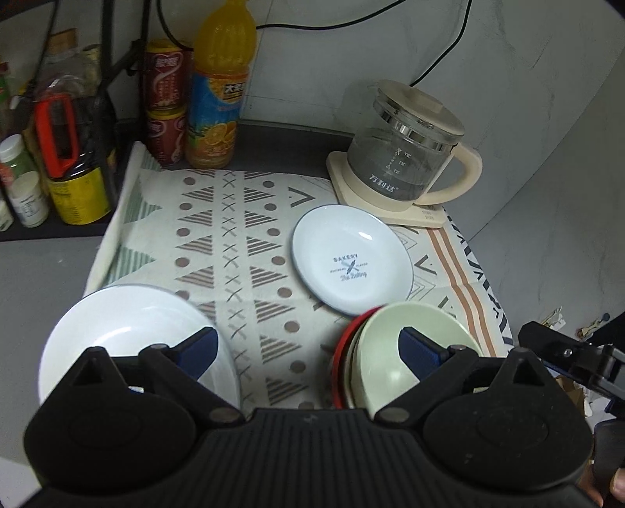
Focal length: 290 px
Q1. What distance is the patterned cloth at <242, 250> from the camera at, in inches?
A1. 14.2

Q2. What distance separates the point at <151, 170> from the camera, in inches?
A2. 14.0

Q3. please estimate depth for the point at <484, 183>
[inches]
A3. 30.2

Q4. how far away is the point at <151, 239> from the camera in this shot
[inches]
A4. 12.9

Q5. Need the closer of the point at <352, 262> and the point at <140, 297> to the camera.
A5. point at <140, 297>

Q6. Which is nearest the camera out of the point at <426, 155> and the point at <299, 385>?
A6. point at <299, 385>

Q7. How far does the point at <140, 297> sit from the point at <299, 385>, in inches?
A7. 7.4

